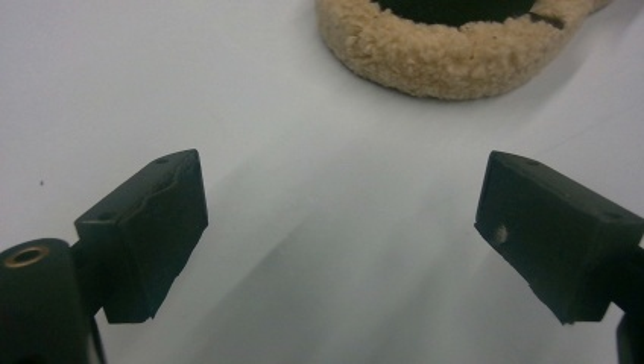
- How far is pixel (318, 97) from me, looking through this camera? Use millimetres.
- Estimated at 160 mm.
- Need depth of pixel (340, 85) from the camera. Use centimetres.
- The depth is 16.3 cm.
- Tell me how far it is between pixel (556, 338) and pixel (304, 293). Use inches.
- It's about 3.2 in.
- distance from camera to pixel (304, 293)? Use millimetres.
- Around 113 mm.
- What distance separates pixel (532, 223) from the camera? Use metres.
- Roughly 0.076 m from the viewpoint.
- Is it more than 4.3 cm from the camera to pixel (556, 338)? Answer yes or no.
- yes
